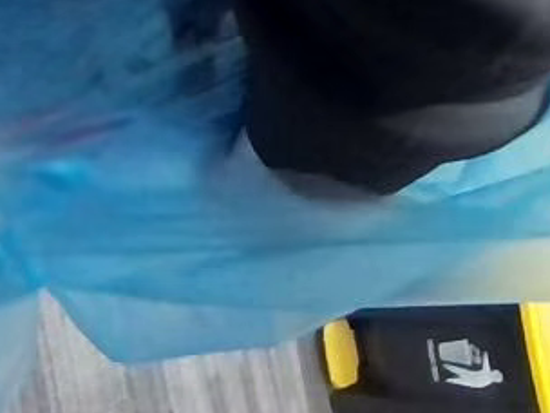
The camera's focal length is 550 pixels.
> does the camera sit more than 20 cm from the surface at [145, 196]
no
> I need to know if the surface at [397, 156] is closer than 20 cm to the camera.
yes
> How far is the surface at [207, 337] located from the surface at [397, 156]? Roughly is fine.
9 cm
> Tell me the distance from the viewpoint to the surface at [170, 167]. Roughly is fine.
11 cm
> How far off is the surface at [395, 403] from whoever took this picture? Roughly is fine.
102 cm
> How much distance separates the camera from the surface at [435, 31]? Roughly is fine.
6 cm
